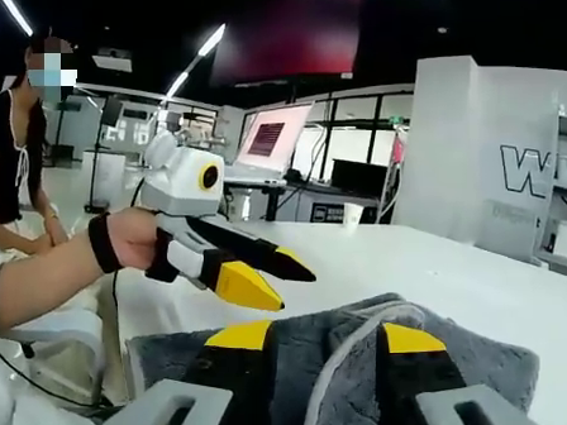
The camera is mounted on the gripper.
Quick one: depth of pixel (x=360, y=28)? Answer in centimeters.
Answer:
54 cm.
What's the additional depth of pixel (x=419, y=225) compared with pixel (x=356, y=211)? Answer in centimeters.
Answer:
165 cm.
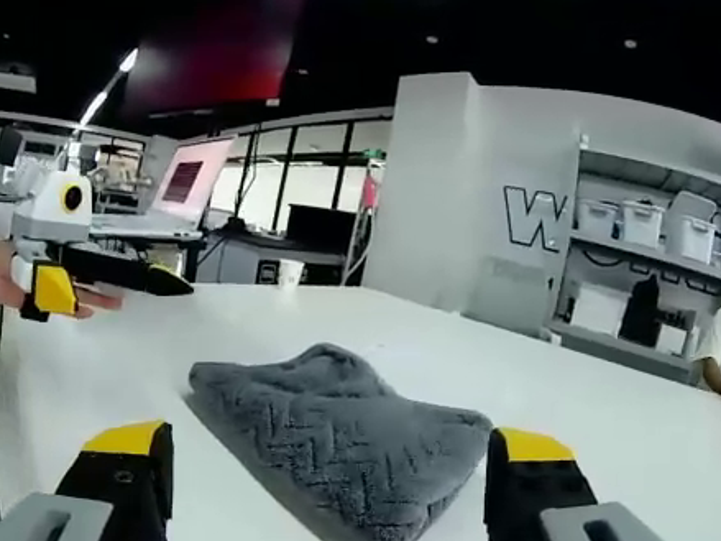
Quick one: depth of pixel (x=508, y=165)? Answer in centimeters.
Answer:
268 cm.
